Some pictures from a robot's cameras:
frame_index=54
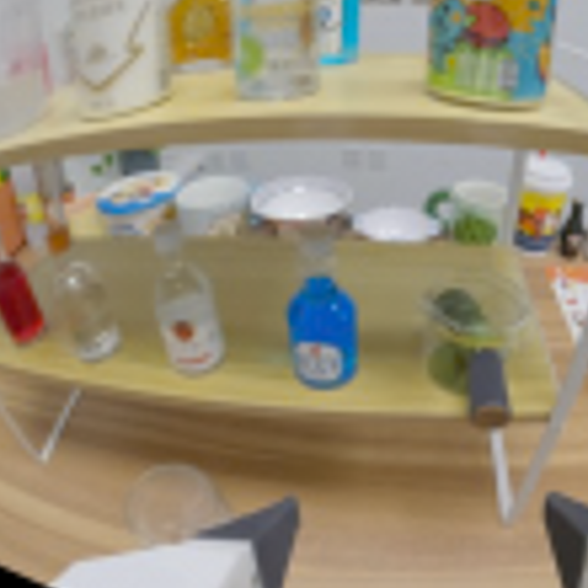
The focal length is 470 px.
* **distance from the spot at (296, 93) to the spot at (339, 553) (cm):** 33.5
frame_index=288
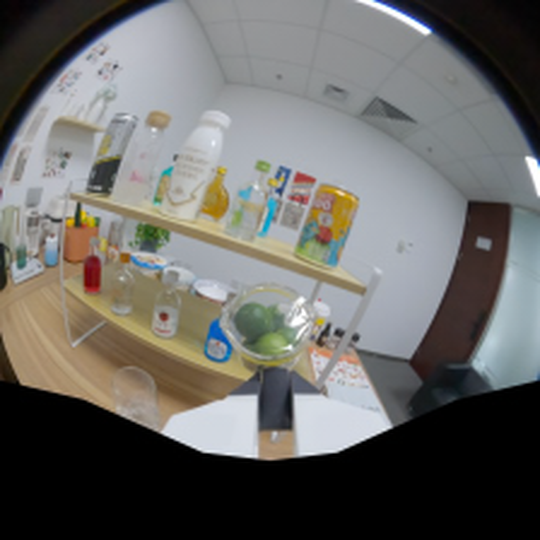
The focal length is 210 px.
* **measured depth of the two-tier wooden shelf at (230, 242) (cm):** 21.1
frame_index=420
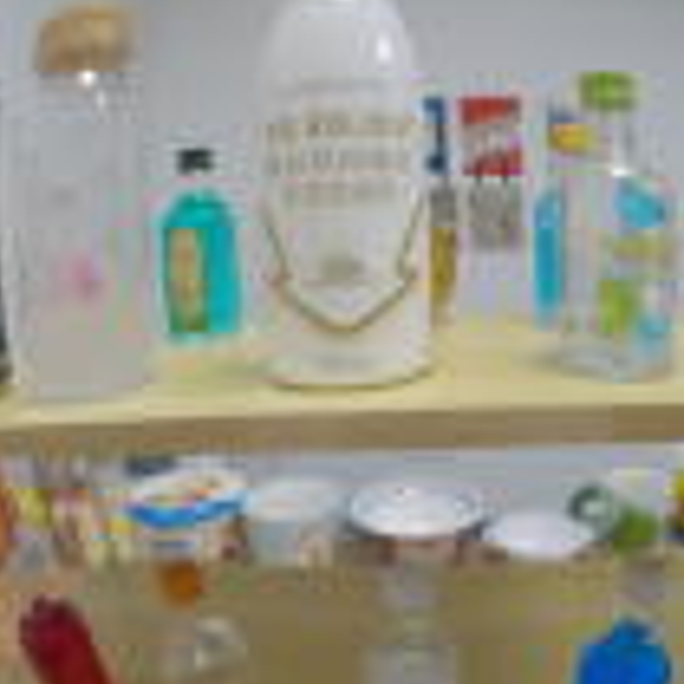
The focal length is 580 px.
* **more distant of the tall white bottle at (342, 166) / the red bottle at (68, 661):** red bottle
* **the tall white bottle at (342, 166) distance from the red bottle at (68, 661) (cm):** 24.0
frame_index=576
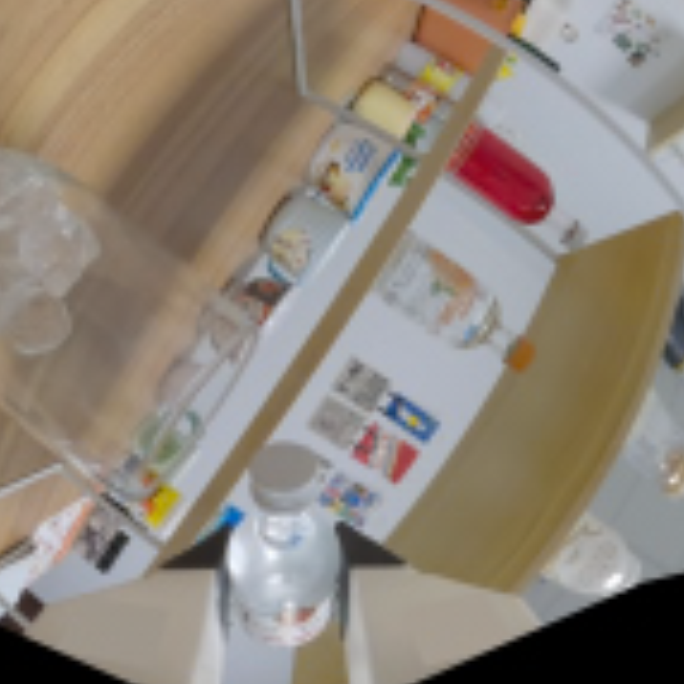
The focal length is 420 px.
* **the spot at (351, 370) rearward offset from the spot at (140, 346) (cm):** 194.0
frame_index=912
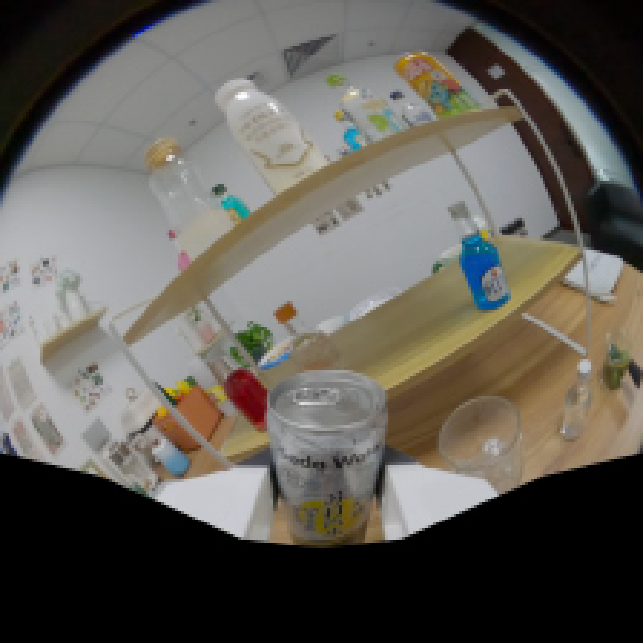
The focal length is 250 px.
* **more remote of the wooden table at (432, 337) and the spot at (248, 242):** wooden table at (432, 337)
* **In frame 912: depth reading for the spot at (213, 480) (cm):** 8.1
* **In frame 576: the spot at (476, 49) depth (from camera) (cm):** 56.0
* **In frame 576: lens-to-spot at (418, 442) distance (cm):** 204.8
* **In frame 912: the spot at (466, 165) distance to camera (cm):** 160.4
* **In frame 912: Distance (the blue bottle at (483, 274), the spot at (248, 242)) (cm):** 19.9
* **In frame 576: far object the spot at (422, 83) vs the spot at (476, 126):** spot at (422, 83)
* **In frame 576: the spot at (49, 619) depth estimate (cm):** 5.6
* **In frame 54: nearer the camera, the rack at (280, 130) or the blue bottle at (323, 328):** rack
